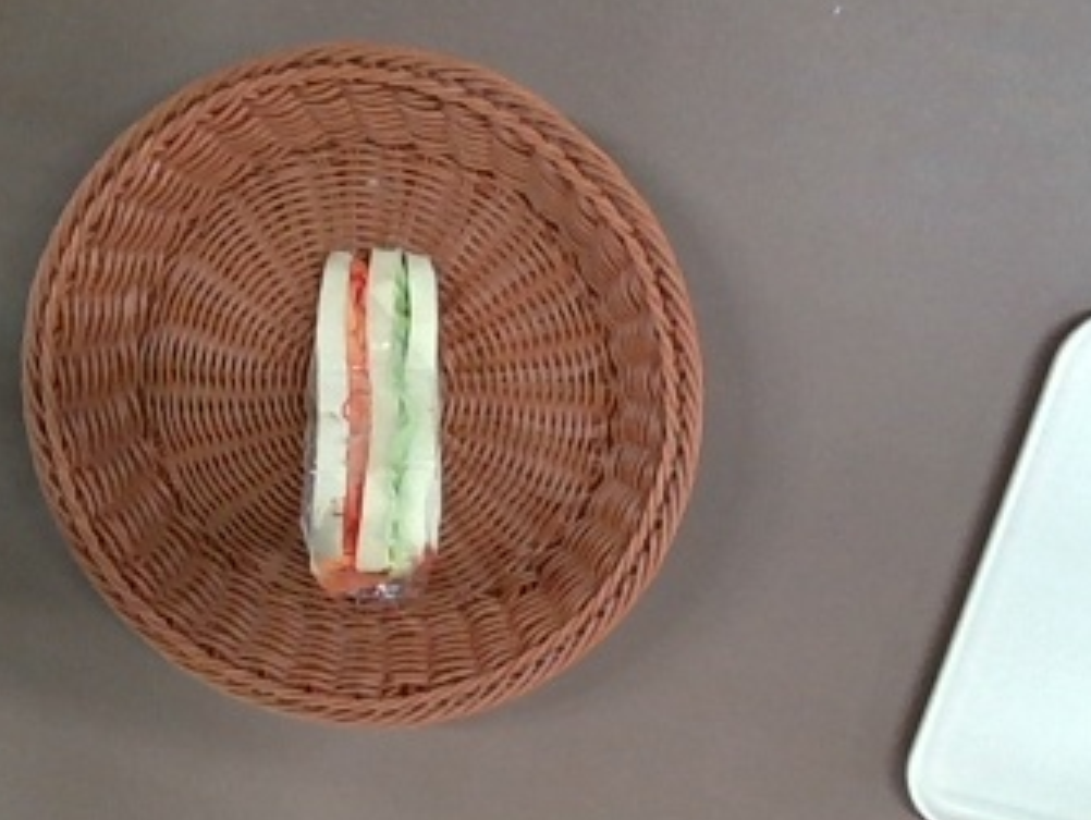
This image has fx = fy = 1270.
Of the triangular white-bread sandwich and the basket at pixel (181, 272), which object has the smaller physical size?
triangular white-bread sandwich
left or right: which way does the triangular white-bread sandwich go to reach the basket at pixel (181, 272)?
left
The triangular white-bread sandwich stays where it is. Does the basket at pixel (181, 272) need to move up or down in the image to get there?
down
